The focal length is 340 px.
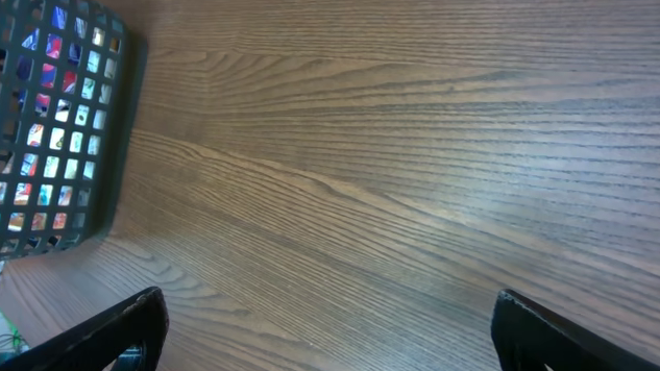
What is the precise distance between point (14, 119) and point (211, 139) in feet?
0.73

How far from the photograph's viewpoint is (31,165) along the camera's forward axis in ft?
1.35

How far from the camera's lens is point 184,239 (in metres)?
0.43

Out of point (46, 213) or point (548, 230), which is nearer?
point (548, 230)

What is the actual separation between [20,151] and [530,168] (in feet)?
1.78

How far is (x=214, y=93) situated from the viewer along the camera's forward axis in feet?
1.42

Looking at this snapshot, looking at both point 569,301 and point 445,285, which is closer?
point 569,301

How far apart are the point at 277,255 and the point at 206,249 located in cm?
10.8

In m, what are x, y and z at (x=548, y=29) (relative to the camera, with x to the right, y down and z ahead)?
(0.169, -0.120, 0.258)

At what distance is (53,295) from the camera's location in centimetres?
58.4

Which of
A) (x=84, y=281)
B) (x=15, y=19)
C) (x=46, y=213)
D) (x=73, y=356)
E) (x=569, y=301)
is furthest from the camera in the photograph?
(x=84, y=281)

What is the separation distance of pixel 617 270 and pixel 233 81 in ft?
1.36

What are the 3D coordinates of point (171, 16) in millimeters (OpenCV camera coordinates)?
(-236, -253, 497)

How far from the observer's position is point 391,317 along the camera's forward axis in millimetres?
295

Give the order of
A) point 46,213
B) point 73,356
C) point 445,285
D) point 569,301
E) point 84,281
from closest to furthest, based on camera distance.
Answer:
point 73,356
point 569,301
point 445,285
point 46,213
point 84,281

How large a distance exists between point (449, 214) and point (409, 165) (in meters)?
0.06

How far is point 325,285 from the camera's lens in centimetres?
33.0

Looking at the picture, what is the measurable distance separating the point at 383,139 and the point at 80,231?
452 millimetres

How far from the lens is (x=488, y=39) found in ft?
0.92

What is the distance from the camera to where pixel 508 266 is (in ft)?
0.84

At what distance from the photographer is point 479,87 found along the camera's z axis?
0.915ft

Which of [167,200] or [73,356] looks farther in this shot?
[167,200]

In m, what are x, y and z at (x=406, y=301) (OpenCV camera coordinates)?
(0.065, 0.100, 0.291)
